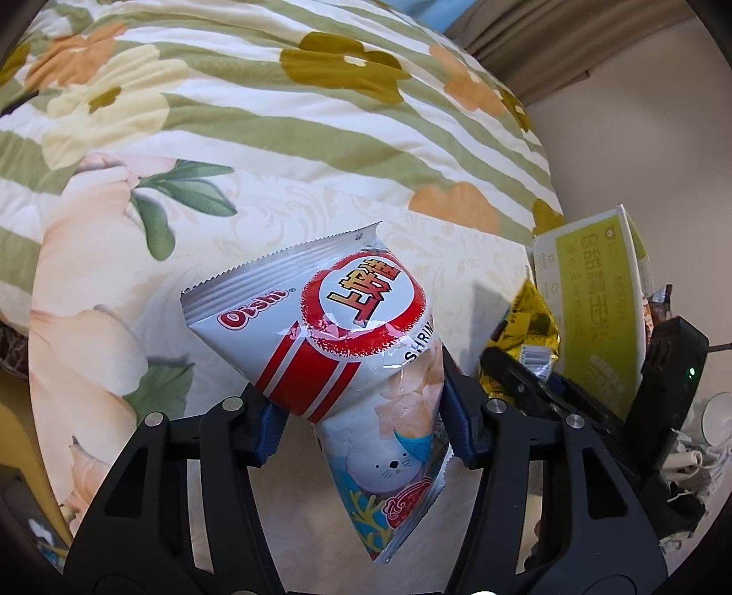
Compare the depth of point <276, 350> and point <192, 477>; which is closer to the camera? point <276, 350>
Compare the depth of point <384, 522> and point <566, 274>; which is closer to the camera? point <384, 522>
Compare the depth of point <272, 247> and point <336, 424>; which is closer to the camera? point <336, 424>
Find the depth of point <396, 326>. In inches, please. 3.1 inches
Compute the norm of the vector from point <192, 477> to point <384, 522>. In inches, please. 3.8 inches
